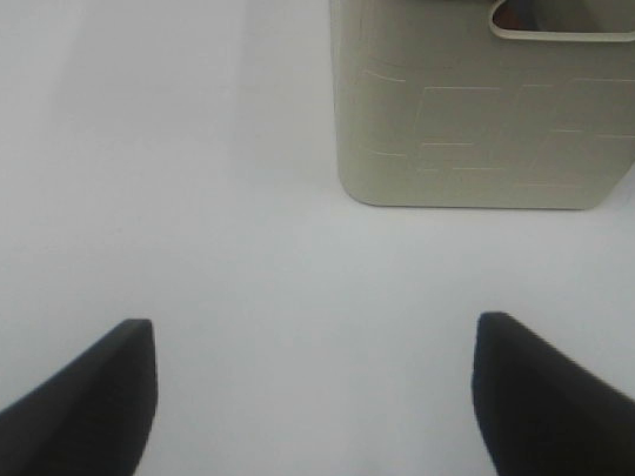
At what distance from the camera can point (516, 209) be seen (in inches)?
18.10

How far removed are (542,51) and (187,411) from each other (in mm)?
291

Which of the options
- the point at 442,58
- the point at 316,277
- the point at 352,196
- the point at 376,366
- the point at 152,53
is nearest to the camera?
the point at 442,58

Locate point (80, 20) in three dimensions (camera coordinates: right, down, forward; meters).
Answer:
(-0.238, -0.219, 0.583)

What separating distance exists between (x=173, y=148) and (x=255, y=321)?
17.6cm

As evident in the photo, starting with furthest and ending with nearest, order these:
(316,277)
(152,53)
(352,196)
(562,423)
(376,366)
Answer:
(152,53) → (352,196) → (316,277) → (376,366) → (562,423)

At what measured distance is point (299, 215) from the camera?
448 millimetres

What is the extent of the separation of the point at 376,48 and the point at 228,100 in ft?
0.731

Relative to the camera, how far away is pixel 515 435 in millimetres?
104

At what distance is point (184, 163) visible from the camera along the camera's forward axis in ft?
1.559

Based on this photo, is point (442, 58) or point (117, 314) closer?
point (442, 58)

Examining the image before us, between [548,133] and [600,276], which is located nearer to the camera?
[548,133]

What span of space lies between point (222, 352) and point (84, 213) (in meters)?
0.159

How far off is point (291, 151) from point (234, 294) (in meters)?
0.143

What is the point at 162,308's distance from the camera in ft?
1.303

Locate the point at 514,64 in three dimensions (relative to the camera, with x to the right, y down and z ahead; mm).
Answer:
(111, -99, 331)

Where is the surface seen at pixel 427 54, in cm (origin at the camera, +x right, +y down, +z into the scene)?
(6.2, -10.3, 32.6)

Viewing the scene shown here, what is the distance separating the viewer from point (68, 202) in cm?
44.6

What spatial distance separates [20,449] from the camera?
0.240ft

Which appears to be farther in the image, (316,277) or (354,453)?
(316,277)

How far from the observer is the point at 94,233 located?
43.1 cm

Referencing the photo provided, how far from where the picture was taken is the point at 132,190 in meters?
0.456

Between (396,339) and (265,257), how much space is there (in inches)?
4.28
